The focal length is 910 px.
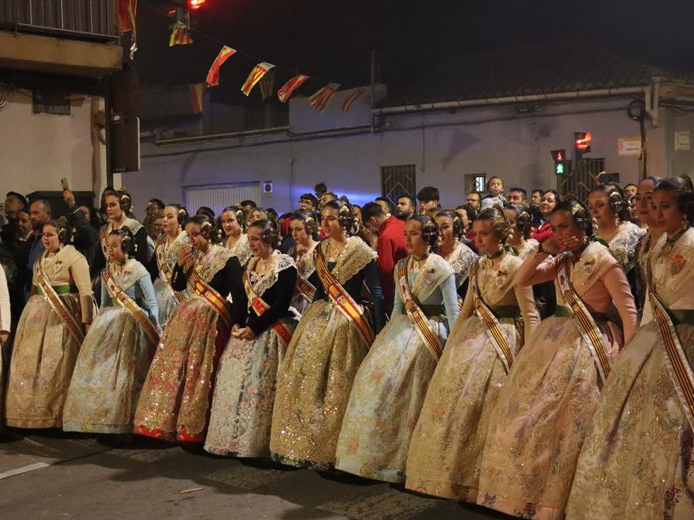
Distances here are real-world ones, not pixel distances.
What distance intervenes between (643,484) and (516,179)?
59.8 ft

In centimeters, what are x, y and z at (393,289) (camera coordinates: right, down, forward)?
(41, 26, 809)

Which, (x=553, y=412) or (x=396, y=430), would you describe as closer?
(x=553, y=412)

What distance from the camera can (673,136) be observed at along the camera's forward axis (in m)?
19.9

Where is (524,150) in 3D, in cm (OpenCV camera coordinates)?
(423, -259, 2167)

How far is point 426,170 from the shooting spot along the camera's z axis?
77.1 feet

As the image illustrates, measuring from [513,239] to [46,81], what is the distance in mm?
8238

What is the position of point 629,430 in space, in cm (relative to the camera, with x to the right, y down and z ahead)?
(135, 81, 432)

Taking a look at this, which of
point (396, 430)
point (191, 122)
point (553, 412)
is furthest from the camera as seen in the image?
point (191, 122)

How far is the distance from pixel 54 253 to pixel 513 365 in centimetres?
453

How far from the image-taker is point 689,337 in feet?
14.2

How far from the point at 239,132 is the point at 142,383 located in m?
20.8

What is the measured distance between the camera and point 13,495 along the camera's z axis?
20.4 feet

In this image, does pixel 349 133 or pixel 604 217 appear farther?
pixel 349 133

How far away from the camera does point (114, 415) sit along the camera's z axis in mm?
7330

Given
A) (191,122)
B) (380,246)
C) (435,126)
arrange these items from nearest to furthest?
(380,246), (435,126), (191,122)

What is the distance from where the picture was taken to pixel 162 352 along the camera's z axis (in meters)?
7.17

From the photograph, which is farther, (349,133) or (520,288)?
(349,133)

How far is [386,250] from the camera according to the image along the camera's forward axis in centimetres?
801

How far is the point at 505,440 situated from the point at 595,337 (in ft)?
2.46

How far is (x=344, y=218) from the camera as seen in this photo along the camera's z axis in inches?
259

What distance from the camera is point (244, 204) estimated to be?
10483 millimetres

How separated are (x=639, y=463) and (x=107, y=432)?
14.9ft
